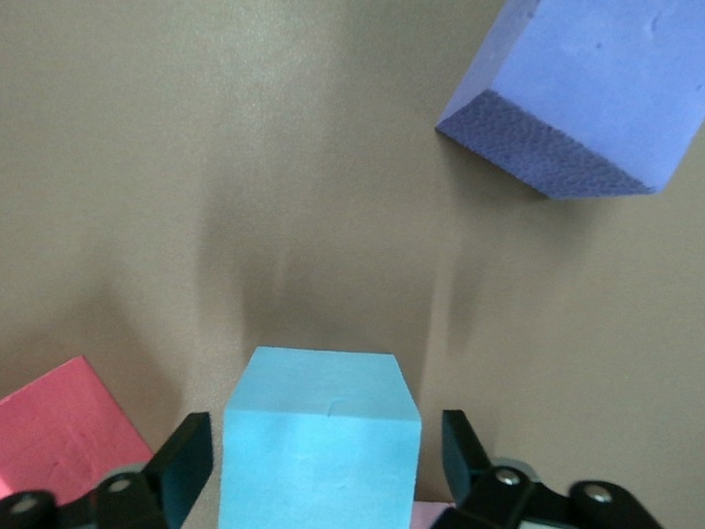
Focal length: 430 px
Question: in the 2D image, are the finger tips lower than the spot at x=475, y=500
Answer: No

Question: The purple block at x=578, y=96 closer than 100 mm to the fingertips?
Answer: No

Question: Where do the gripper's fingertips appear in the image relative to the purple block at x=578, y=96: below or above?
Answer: Below

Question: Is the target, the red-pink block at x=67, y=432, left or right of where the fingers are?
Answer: Left

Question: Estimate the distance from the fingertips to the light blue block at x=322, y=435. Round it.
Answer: 4 cm

